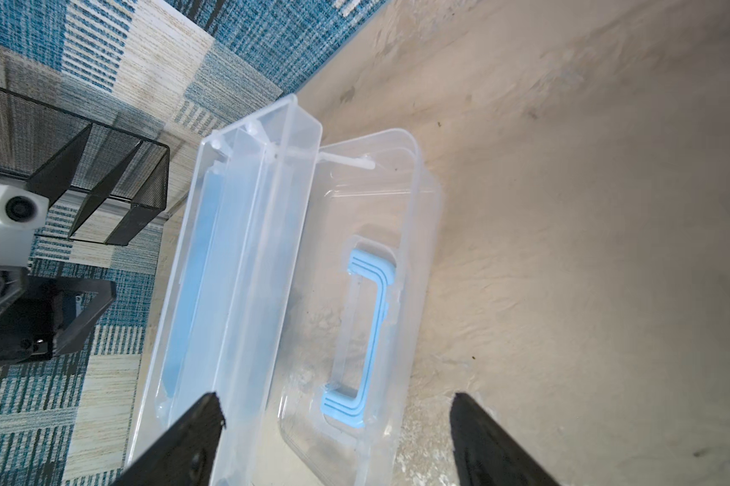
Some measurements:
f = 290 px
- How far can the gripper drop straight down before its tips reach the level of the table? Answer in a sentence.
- The drop is 11.9 cm.
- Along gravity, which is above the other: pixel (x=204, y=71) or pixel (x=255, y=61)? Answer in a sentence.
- Pixel (x=204, y=71) is higher.
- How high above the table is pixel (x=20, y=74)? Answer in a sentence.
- Its height is 28.8 cm.
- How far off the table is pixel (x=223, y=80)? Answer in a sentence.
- Its height is 6.4 cm.
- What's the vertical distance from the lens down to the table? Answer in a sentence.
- It's 19.2 cm up.
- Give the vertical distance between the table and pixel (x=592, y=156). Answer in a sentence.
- Its height is 0.0 cm.
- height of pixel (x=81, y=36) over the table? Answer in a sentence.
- Its height is 22.8 cm.
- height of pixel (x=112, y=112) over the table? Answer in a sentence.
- It's 17.5 cm up.
